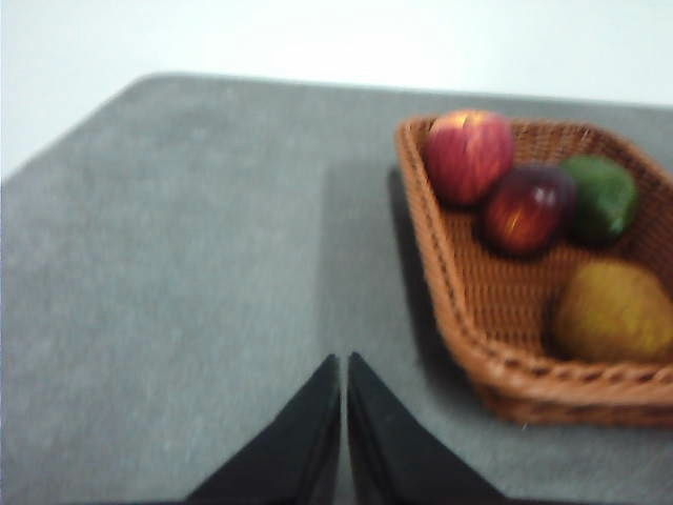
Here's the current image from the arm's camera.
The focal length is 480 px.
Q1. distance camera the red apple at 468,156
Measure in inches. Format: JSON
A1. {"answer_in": 13.8}

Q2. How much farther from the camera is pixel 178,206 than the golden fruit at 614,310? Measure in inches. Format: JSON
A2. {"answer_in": 6.1}

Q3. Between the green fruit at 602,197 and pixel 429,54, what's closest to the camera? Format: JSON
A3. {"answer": "green fruit at 602,197"}

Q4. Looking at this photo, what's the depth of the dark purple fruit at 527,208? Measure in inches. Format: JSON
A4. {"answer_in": 12.1}

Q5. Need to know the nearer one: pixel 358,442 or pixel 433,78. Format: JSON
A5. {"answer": "pixel 358,442"}

